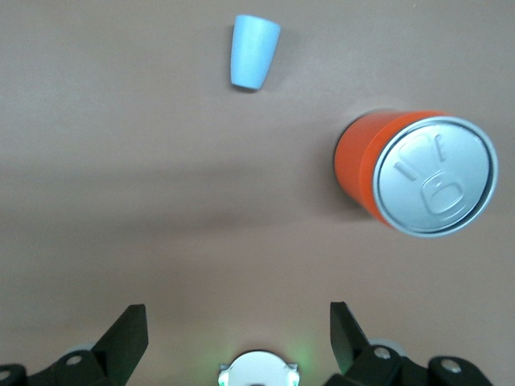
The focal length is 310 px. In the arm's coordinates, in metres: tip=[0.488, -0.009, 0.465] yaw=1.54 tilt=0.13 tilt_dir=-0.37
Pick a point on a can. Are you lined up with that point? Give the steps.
Can: at (421, 169)
Where the gripper would land: (262, 167)
Offset right in the picture ≈ 0.219 m
Offset up in the picture ≈ 0.028 m
Picture right, in the arm's axes = (cos(yaw), sin(yaw)) = (cos(1.54), sin(1.54)) = (0.031, 1.000)
Picture up, in the arm's axes = (-sin(yaw), cos(yaw)) = (-1.000, 0.031)
Move = offset right × picture right + offset up × picture up = 0.219 × (0.031, 1.000) + 0.028 × (-1.000, 0.031) = (-0.021, 0.220) m
New position = tip + move = (0.488, -0.009) + (-0.021, 0.220) = (0.467, 0.211) m
Distance to move = √((-0.021)² + 0.220²) = 0.221 m
Lined up (within 0.02 m)? 0.221 ≥ 0.02, so no
